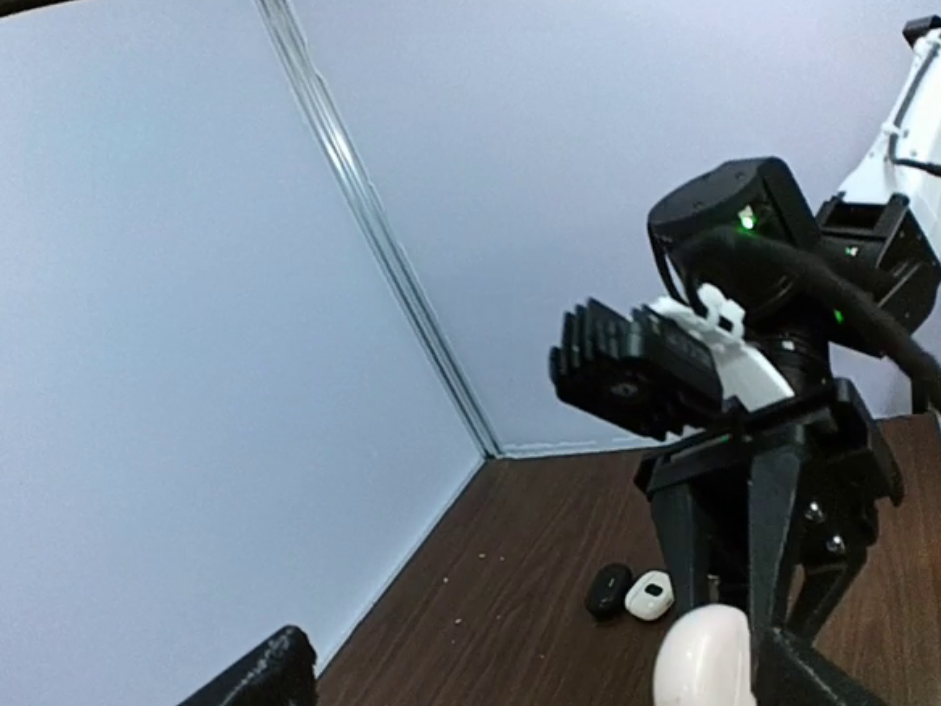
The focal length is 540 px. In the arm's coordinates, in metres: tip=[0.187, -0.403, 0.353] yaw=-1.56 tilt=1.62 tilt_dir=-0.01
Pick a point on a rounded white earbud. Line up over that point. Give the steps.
Rounded white earbud: pixel (703, 698)
Spot straight below the gripper: below the image
Error right in the image ≈ 0.024 m
Error up in the image ≈ 0.022 m
Image right, in the arm's axes = (cos(yaw), sin(yaw)) = (cos(-1.56), sin(-1.56)) = (0.011, -1.000)
Image up, in the arm's axes = (-sin(yaw), cos(yaw)) = (1.000, 0.011)
Move = error right × image right + error up × image up = 0.024 × (0.011, -1.000) + 0.022 × (1.000, 0.011) = (0.022, -0.024) m
New position = tip + move = (0.187, -0.403) + (0.022, -0.024) = (0.209, -0.427) m
Length of the move = √(0.022² + (-0.024)²) = 0.033 m
Lined up already (within 0.02 m)? 0.033 ≥ 0.02, so no
